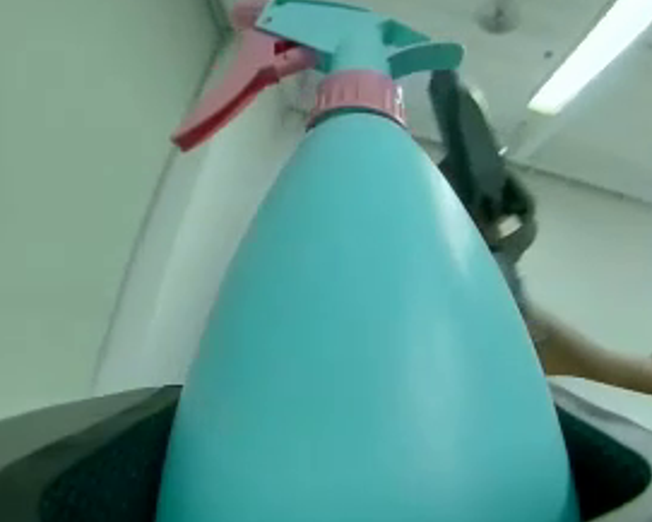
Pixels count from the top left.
* **spatial distance pixel column 191, row 258 to the bright strip light at column 621, row 25:** 2.34m.
* **camera-to-bright strip light at column 621, row 25 distance:** 1.01m.
* **3D dist pixel column 528, row 15 to pixel column 251, row 496:** 2.29m.
* **pixel column 251, row 496 depth (from camera):** 0.07m.
* **farther item, pixel column 270, row 167 vs pixel column 528, row 15:** Pixel column 270, row 167.
* **distance pixel column 270, row 167 to pixel column 566, row 155:** 2.53m.
* **pixel column 159, row 22–pixel column 552, row 37 distance:** 2.09m.
